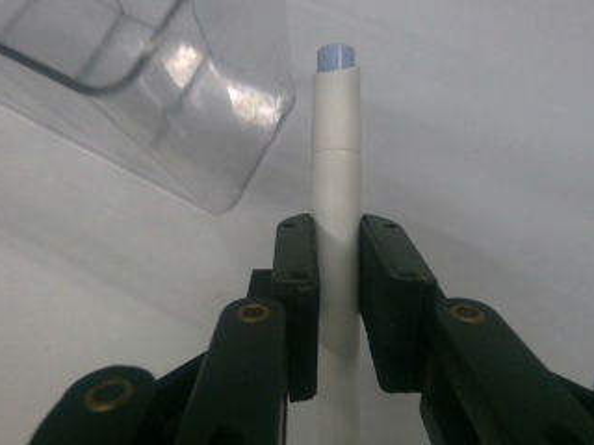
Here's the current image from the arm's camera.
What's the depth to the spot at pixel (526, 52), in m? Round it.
0.16 m.
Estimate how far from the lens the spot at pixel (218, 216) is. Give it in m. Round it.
0.15 m.
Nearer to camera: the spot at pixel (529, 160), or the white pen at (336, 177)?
The white pen at (336, 177).
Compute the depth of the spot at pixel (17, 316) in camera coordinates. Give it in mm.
146 mm.
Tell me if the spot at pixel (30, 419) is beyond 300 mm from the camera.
No.
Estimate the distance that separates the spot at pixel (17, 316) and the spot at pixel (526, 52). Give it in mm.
221 mm.
